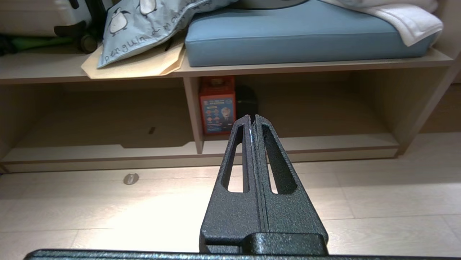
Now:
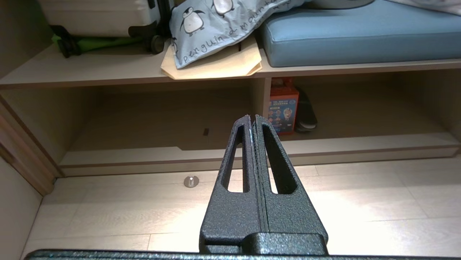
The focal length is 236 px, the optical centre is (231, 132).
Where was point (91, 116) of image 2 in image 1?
[45, 113]
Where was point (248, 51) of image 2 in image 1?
[172, 51]
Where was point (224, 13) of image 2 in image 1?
[147, 14]
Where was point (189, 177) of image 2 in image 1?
[130, 175]
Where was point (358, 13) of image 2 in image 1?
[282, 14]
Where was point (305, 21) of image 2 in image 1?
[224, 21]
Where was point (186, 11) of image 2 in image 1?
[115, 12]
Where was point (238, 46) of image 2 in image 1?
[166, 46]
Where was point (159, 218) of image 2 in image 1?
[91, 214]
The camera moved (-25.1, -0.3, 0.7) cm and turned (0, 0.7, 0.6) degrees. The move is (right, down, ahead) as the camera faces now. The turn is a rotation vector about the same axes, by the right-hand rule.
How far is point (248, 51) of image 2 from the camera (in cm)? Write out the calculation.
Same point in image 1: (172, 51)
Lens distortion: small
Without the rotation = (172, 51) rotated by (0, -0.7, -0.6) degrees = (168, 51)
Parallax in x = 168 - 248 = -80 px
Pixels from centre = 168 - 231 = -63 px
Depth = (focal length × move right - pixels from centre × move ahead) / parallax = (236 × (-25.1) - (-63) × 0.7) / (-80) = (-5923.6 - (-44.1)) / (-80) = -5879.5 / (-80) = 73.5 cm
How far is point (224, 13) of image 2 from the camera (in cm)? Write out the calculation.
Same point in image 1: (147, 14)
Lens distortion: small
Without the rotation = (147, 14) rotated by (0, -0.7, -0.6) degrees = (142, 14)
Parallax in x = 142 - 224 = -82 px
Pixels from centre = 142 - 231 = -89 px
Depth = (focal length × move right - pixels from centre × move ahead) / parallax = (236 × (-25.1) - (-89) × 0.7) / (-82) = (-5923.6 - (-62.3)) / (-82) = -5861.3 / (-82) = 71.5 cm
